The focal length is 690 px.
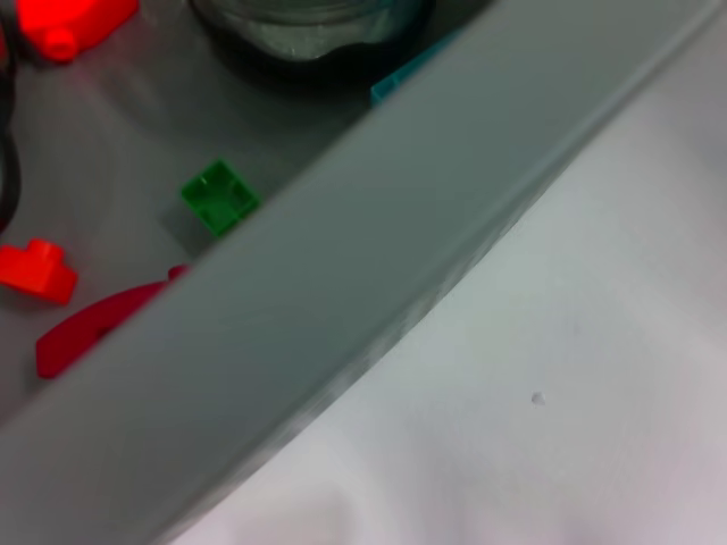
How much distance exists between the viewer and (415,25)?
0.627 feet

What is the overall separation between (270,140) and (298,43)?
4.0 cm

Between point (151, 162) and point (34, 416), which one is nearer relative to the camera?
point (34, 416)

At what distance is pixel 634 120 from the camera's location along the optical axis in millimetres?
208

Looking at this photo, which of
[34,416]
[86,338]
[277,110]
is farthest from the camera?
[277,110]

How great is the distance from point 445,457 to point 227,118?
0.118 meters

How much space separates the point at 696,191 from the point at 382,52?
0.100 metres

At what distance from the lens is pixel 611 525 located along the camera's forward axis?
0.608 ft

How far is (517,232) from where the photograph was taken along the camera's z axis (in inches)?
7.94

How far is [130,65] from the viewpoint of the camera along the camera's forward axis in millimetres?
213

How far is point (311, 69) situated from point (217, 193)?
4.4 centimetres

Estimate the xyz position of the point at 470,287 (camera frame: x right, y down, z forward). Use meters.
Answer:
(0.033, 0.003, 0.199)

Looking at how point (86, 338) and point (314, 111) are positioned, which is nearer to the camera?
point (86, 338)

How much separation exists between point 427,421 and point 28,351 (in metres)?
0.112

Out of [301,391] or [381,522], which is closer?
[301,391]

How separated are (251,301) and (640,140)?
0.193 metres

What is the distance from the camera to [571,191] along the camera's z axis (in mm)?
204

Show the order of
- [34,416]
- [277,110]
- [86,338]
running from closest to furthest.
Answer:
[34,416], [86,338], [277,110]

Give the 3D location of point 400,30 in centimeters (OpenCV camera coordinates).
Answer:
(1.2, -6.6, 18.6)

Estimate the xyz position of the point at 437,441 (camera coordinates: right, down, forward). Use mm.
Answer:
(23, 45, 190)

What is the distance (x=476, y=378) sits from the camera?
19.4 cm

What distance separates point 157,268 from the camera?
0.657ft

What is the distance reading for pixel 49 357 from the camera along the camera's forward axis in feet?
0.586
